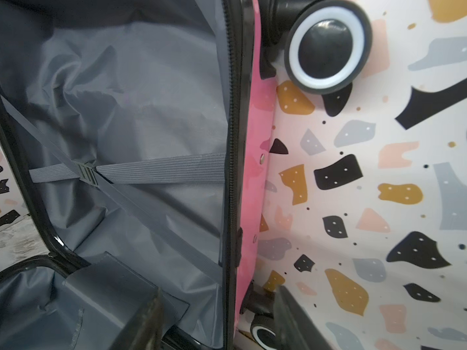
the wheel at (328,40) width across - 5 cm
the wheel at (328,40) z-depth - 15 cm
